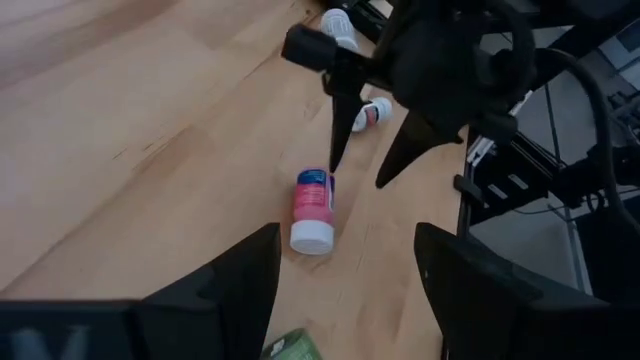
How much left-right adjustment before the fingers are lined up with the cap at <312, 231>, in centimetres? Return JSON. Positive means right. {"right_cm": -1.9}
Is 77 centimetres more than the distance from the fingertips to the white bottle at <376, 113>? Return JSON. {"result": true}
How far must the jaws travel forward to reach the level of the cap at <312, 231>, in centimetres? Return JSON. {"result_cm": 15.2}
